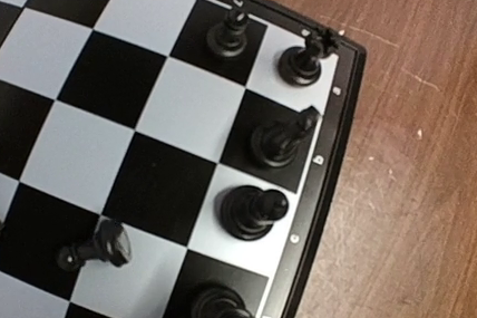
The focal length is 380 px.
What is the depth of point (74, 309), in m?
0.117
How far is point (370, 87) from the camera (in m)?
0.169
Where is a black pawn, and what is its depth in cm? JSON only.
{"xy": [250, 210], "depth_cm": 11.1}
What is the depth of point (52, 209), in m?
0.119
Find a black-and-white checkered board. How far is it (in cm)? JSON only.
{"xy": [68, 40], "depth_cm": 12.7}
